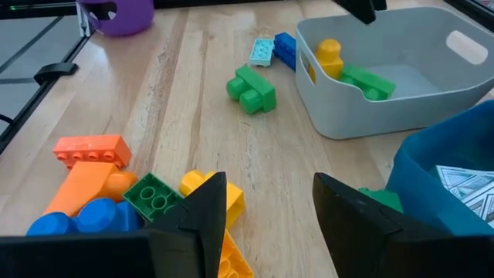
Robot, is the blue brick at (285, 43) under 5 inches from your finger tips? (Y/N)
N
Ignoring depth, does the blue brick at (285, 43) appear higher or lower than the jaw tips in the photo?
higher
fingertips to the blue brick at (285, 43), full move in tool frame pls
1.7 inches to the right, 2.4 inches up, 11.6 inches forward
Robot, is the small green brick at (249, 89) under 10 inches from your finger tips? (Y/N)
Y
